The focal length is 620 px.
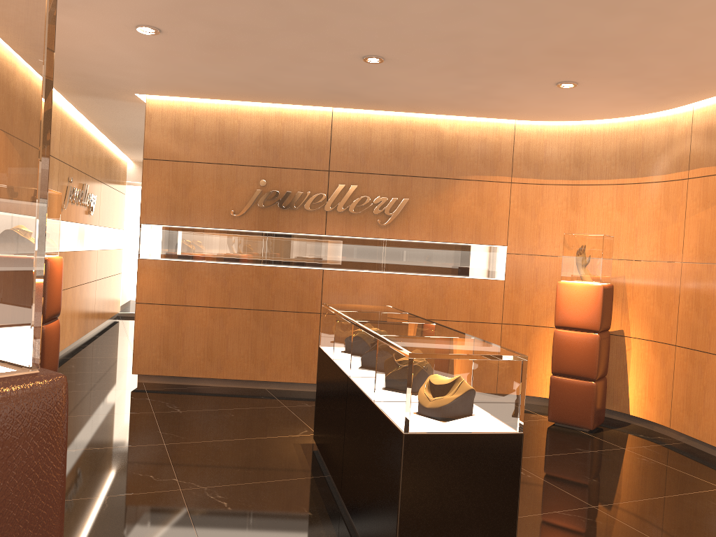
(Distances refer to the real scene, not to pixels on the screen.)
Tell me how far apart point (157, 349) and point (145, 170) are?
6.83ft

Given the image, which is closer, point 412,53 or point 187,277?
point 412,53

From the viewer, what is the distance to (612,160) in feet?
22.7

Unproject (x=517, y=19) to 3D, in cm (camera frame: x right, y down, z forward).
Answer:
(108, -168, 420)

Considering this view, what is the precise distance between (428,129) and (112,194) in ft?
22.9

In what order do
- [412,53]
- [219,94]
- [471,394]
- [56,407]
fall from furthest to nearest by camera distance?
1. [219,94]
2. [412,53]
3. [471,394]
4. [56,407]

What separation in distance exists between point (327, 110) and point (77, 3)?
3241 mm

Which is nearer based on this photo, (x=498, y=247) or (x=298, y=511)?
(x=298, y=511)

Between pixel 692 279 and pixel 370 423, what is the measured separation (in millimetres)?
4163

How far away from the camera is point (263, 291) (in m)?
7.23

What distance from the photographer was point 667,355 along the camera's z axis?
20.7 feet

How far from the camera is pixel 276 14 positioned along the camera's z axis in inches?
172

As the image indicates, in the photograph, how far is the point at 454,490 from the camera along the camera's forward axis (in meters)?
2.92

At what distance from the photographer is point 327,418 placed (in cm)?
472

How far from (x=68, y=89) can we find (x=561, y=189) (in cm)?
574

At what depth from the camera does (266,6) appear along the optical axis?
167 inches

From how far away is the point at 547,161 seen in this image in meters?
7.24

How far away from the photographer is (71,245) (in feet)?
28.3

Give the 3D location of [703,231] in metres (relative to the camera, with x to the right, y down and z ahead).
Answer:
(3.30, -0.35, 5.91)

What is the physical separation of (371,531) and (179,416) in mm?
3193

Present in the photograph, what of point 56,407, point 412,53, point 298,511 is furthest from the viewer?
point 412,53

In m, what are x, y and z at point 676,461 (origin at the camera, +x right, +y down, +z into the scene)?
(2.82, 1.70, 5.48)
